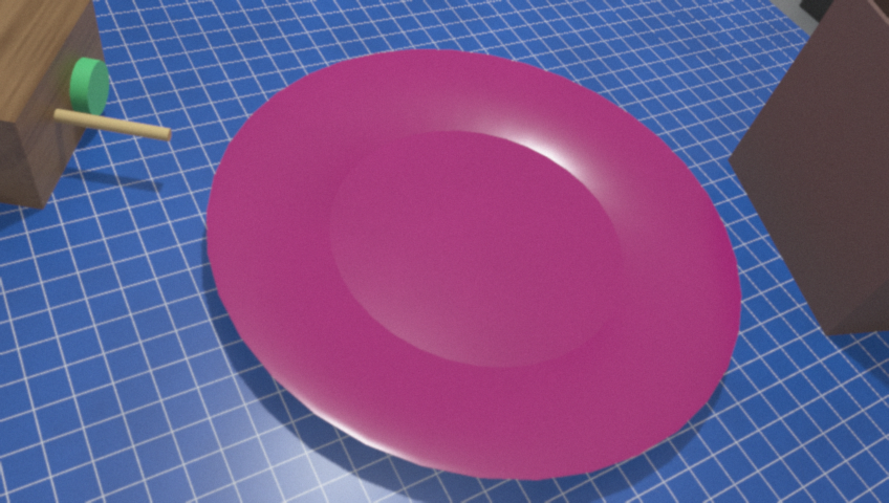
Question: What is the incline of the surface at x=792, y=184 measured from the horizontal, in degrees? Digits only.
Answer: 90

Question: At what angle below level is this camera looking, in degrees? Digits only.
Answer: 51

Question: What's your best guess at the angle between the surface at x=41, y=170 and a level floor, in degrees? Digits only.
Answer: 90

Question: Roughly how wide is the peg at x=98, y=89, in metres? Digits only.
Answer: 0.023

